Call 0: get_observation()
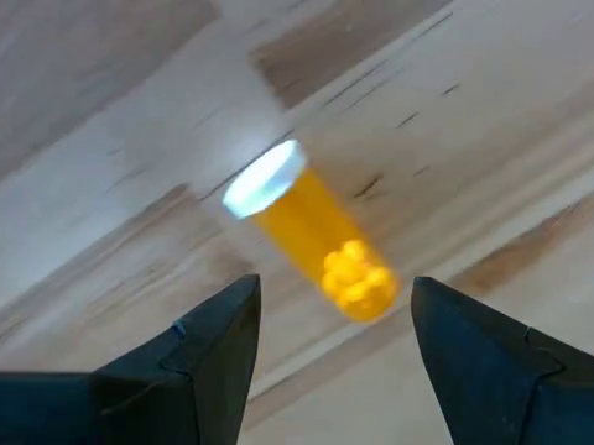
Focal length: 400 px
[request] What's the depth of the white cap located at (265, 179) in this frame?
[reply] 12.6 centimetres
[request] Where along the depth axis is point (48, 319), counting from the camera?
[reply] 14.9 centimetres
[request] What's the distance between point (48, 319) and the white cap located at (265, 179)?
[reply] 9.8 centimetres
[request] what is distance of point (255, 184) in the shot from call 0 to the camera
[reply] 12.8 centimetres
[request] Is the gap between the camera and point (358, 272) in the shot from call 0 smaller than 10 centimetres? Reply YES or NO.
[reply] NO
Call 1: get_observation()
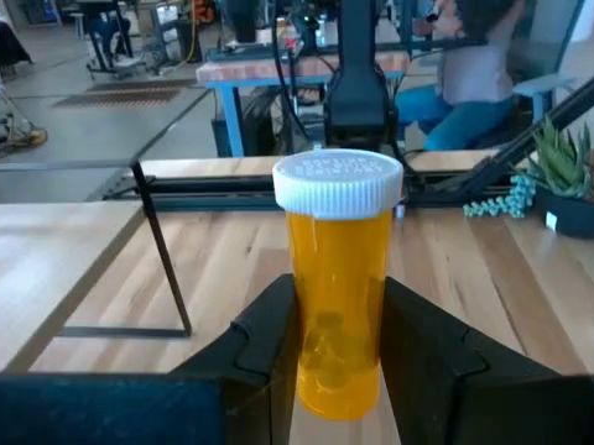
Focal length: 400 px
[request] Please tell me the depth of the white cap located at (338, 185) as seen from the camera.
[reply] 7.7 centimetres
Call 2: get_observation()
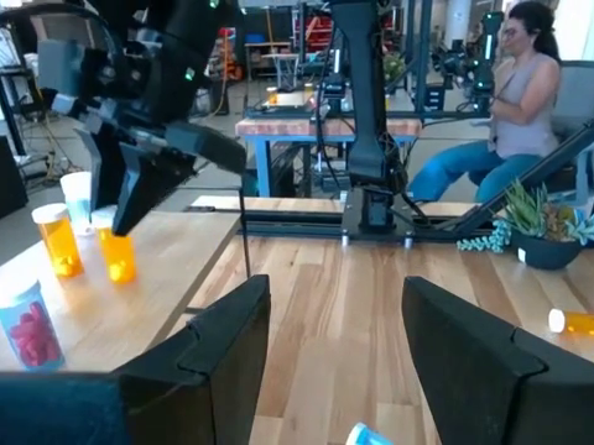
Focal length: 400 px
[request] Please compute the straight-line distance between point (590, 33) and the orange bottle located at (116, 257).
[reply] 584.7 centimetres
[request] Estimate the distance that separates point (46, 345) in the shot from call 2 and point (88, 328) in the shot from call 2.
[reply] 4.3 centimetres
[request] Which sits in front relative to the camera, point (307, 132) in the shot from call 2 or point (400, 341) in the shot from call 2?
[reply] point (400, 341) in the shot from call 2
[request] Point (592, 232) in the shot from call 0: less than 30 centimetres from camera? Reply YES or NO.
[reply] YES
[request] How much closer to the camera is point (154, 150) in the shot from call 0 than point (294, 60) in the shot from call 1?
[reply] 136.5 centimetres
